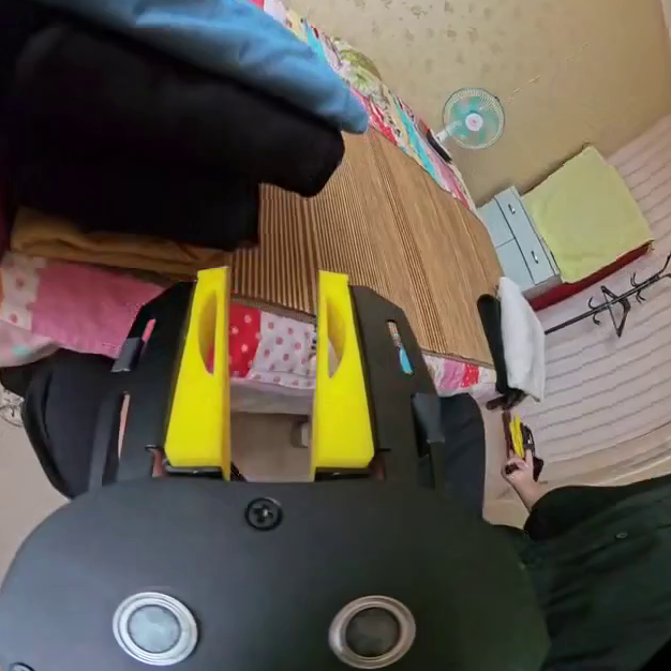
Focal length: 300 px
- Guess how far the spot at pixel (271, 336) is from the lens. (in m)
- That's 0.507 metres.
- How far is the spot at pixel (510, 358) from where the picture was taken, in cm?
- I'd estimate 130.5 centimetres.
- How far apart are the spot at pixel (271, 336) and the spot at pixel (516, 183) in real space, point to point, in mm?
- It's about 4393 millimetres.
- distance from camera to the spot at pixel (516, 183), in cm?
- Roughly 343.3 centimetres.
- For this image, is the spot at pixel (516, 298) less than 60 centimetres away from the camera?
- no
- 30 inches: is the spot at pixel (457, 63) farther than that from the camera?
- yes
